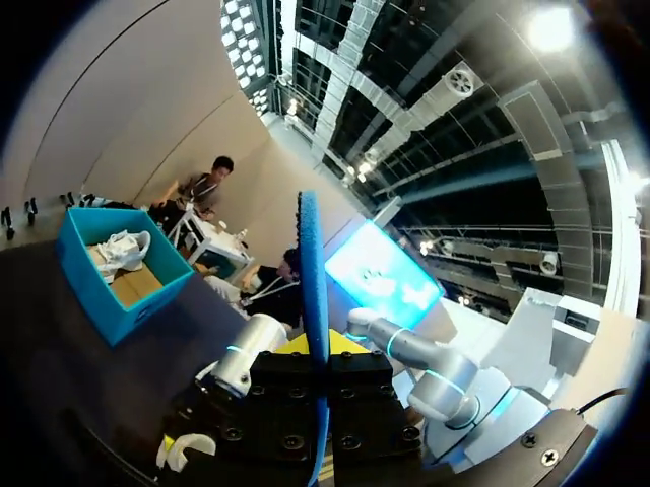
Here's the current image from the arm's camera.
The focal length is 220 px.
### Can you tell how far the spot at pixel <166, 207> is from the camera?
a: 9.1 ft b: 3.1 ft c: 5.3 ft
c

### how far is it the spot at pixel <438, 267> to the spot at pixel <400, 290>
a: 11.5 ft b: 16.9 ft
b

### Depth reading at the spot at pixel <438, 267>?
a: 12.8 ft b: 8.3 ft c: 19.9 ft
c

### What's the distance from my viewpoint to the spot at pixel <409, 178>?
a: 16.3 ft b: 24.0 ft
a

### Please determine how far apart the spot at pixel <409, 178> and the spot at pixel <306, 114> are.
a: 11.2 ft b: 23.7 ft
a

### Estimate depth: the spot at pixel <400, 290>.
a: 6.0 ft b: 9.6 ft
a

### Need the farther of the spot at pixel <211, 164> and the spot at pixel <181, 134> from the camera.
a: the spot at pixel <211, 164> b: the spot at pixel <181, 134>
a

### Can you tell how far the spot at pixel <306, 114> is from the camera?
a: 24.5 ft b: 34.4 ft c: 12.4 ft d: 17.4 ft
d

